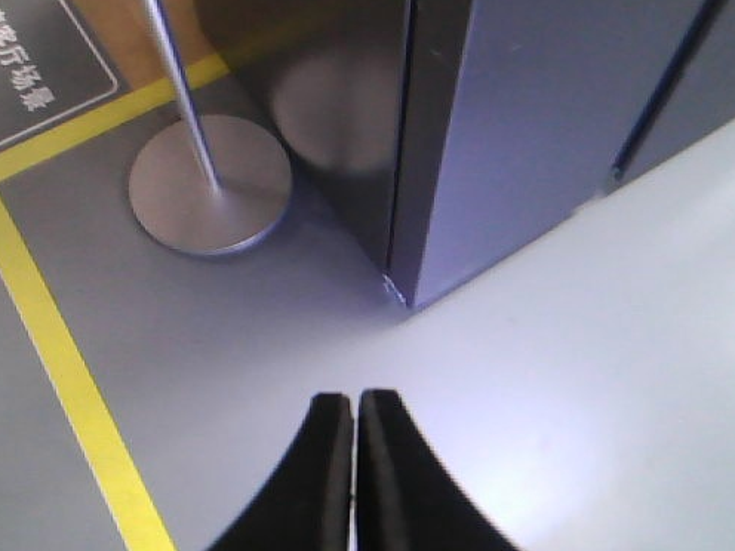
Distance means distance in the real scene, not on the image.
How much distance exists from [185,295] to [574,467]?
65.5 centimetres

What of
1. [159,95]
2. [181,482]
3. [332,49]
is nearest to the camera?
[332,49]

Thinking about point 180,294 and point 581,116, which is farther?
point 180,294

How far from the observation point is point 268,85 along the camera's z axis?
1187 mm

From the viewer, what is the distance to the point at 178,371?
45.29 inches

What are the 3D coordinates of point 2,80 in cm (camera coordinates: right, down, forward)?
(-68.5, -36.6, 138.2)

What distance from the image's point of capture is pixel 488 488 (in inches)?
42.66

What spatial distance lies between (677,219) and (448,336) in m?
0.444

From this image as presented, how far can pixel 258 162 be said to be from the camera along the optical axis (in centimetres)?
127.5

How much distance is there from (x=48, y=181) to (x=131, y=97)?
21.9 centimetres

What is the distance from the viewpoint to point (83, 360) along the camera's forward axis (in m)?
1.156

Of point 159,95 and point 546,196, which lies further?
point 159,95

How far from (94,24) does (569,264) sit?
1.008 metres

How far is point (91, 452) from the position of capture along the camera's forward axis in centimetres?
109.8

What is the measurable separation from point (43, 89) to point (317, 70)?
689 mm

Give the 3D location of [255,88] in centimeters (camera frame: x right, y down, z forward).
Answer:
(-19.3, -32.5, 127.4)

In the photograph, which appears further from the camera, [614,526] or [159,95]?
[159,95]

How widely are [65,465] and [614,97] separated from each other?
3.015 feet

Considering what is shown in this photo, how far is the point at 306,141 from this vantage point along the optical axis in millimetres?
1175

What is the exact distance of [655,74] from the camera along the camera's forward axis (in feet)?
3.167

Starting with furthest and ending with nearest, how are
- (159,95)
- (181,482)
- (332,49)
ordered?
1. (159,95)
2. (181,482)
3. (332,49)

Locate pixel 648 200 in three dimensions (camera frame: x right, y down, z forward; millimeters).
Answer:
(479, -128, 1274)

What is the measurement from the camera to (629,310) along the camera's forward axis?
1192 millimetres
